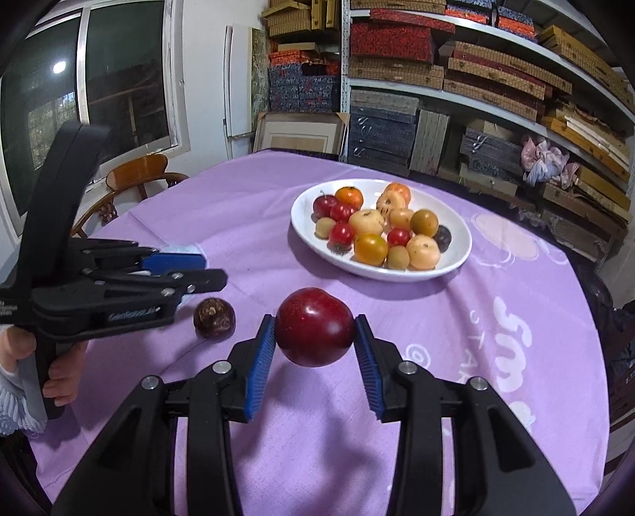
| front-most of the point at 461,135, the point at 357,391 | the point at 357,391 |
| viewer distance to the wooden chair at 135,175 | 83.6 centimeters |
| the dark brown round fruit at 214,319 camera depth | 20.4 centimeters |
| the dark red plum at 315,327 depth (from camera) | 11.2 centimeters |
